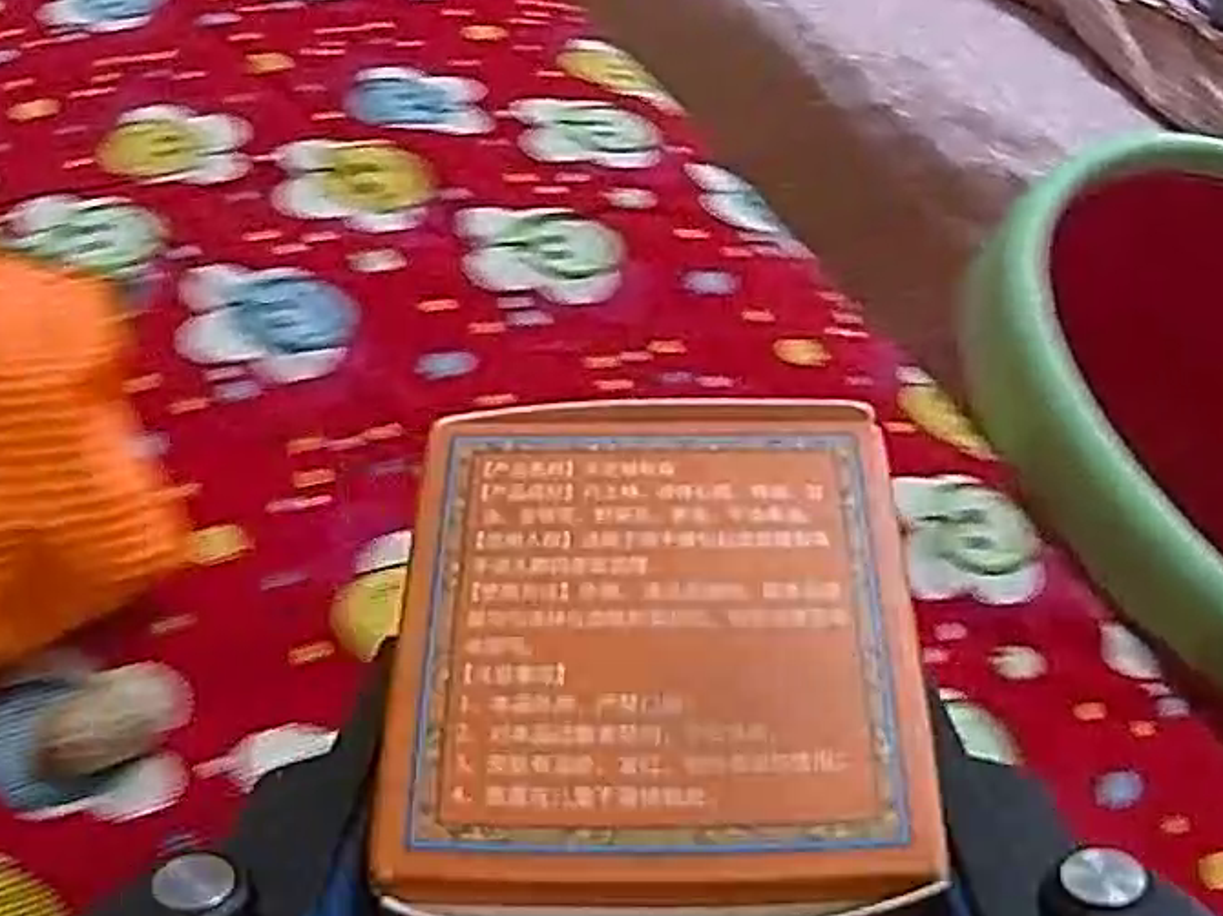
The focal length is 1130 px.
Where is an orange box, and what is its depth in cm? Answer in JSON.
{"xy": [661, 663], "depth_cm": 9.1}
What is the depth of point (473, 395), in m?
0.251
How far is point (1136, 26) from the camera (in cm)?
69.8
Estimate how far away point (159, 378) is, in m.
0.233
